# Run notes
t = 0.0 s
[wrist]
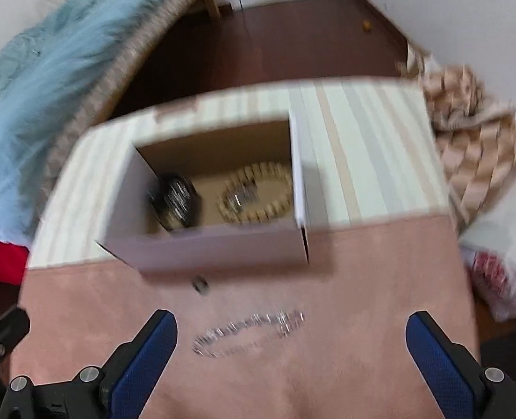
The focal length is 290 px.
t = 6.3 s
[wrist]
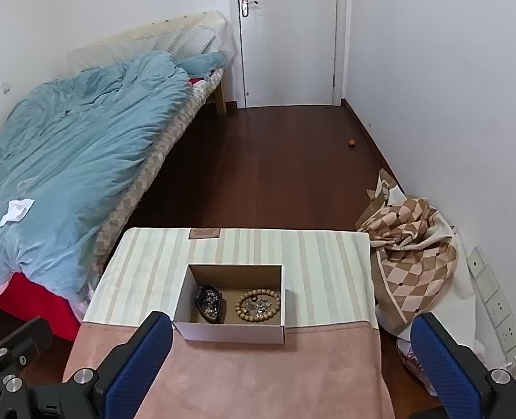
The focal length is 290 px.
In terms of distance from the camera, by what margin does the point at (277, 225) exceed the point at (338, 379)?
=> 959 mm
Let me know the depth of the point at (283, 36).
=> 2106 mm
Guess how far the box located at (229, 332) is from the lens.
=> 432 mm
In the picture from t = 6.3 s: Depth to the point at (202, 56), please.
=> 1900 mm
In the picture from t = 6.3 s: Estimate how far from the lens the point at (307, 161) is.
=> 1759 mm
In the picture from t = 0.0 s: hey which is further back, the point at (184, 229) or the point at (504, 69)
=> The point at (504, 69)
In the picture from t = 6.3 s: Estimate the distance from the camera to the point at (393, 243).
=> 890 mm
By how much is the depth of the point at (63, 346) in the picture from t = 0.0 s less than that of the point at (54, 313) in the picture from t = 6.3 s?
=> 388 mm
